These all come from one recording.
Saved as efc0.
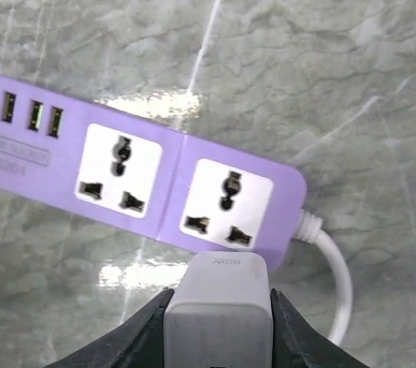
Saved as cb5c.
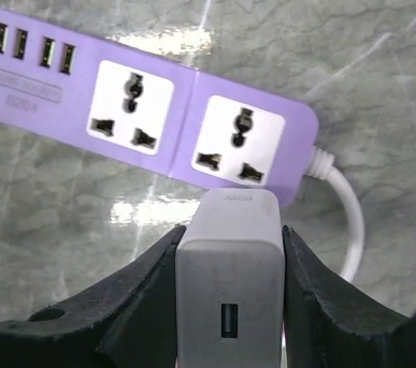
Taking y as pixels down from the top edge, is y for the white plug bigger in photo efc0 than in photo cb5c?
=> yes
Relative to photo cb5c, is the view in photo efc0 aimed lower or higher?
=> higher
